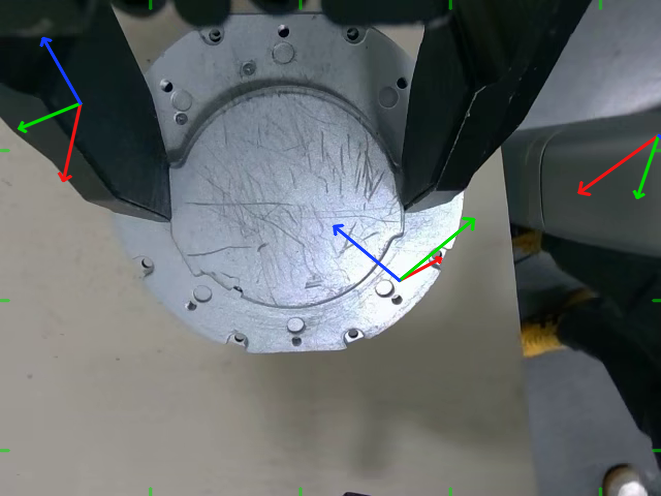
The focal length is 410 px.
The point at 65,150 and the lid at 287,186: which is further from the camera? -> It's the lid at 287,186.
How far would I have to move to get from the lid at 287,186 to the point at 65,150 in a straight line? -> Approximately 0.044 meters.
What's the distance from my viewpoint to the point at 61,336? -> It's about 0.146 meters away.
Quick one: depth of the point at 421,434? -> The camera is 0.170 meters from the point at 421,434.
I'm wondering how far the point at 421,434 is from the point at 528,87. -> Close to 0.152 meters.
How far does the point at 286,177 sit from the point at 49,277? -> The distance is about 0.102 meters.
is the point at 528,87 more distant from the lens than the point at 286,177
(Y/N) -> N
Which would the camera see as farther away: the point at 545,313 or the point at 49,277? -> That would be the point at 545,313.
